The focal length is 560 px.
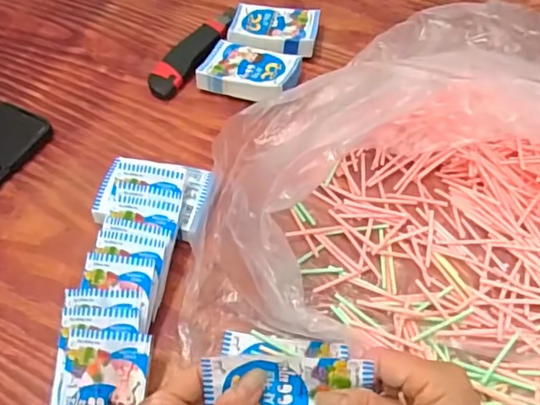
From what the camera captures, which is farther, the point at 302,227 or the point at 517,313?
the point at 302,227

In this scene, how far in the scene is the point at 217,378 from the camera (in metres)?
0.345

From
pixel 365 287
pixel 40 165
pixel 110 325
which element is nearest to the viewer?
pixel 110 325

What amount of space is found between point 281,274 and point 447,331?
0.147 m

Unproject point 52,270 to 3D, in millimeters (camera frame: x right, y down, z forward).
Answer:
(-203, 63, 513)

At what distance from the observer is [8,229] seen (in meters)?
0.538

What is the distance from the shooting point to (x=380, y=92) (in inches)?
18.12

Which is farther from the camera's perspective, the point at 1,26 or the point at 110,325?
the point at 1,26

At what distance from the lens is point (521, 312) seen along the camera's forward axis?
0.475 meters

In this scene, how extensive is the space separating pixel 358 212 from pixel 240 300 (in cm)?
14.4

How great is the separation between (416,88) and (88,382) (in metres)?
0.348

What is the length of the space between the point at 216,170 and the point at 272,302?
0.129 metres

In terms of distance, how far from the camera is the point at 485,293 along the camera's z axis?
1.601ft

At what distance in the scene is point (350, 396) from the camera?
33.4 centimetres

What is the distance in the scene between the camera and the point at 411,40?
0.588m

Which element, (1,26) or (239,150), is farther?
(1,26)

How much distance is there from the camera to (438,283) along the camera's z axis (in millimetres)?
492

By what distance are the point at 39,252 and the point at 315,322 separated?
27.5cm

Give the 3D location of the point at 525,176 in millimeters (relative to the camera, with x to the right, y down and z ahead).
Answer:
(243, -25, 538)

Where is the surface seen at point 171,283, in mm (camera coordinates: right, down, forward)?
(-88, 73, 497)

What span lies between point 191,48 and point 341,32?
0.636 ft

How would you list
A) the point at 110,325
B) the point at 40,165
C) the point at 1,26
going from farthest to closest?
the point at 1,26
the point at 40,165
the point at 110,325

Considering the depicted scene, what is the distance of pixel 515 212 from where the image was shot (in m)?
0.530
